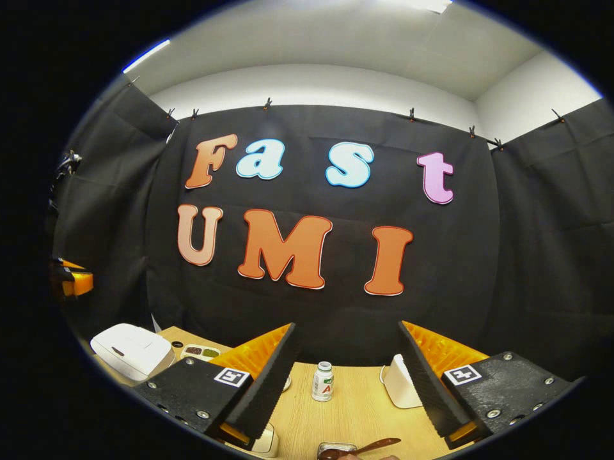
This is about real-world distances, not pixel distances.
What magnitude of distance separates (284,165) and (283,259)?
462 millimetres

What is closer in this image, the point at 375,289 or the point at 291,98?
the point at 375,289

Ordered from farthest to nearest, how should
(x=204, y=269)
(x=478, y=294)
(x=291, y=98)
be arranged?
(x=291, y=98) → (x=204, y=269) → (x=478, y=294)

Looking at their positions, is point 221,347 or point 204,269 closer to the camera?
point 221,347

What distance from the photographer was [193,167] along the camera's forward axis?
0.993 m

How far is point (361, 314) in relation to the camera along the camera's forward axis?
74.4 cm

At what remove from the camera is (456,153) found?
29.68 inches

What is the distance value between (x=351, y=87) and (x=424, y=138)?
75.1 cm

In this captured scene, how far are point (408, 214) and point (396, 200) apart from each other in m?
0.086

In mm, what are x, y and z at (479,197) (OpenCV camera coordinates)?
(785, -182, 693)

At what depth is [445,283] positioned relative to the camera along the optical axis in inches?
26.99

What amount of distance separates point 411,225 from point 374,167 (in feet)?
1.051

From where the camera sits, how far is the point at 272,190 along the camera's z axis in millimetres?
868

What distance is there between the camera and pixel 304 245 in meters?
0.802

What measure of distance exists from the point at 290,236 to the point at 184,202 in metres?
0.671

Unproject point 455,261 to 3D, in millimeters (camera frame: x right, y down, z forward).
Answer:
(613, 152, 689)

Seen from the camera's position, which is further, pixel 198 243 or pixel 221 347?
pixel 198 243

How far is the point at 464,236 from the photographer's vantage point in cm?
69.2

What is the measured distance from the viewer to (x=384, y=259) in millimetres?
757

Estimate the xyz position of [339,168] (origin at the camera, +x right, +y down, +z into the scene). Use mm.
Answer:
(128, -297, 825)

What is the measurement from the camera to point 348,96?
1.087 metres

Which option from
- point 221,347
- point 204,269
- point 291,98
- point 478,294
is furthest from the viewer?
point 291,98

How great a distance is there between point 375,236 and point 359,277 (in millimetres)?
195
